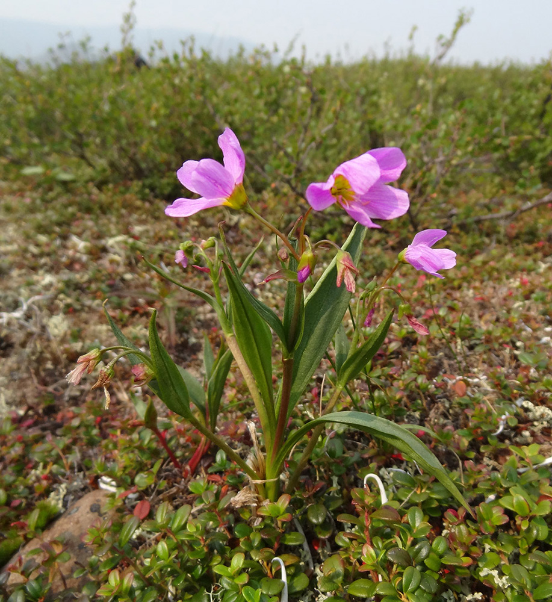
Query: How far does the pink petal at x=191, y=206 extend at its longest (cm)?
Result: 1.6
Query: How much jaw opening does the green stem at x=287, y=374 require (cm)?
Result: 0.3
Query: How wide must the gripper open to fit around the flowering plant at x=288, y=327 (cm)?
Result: 10.0
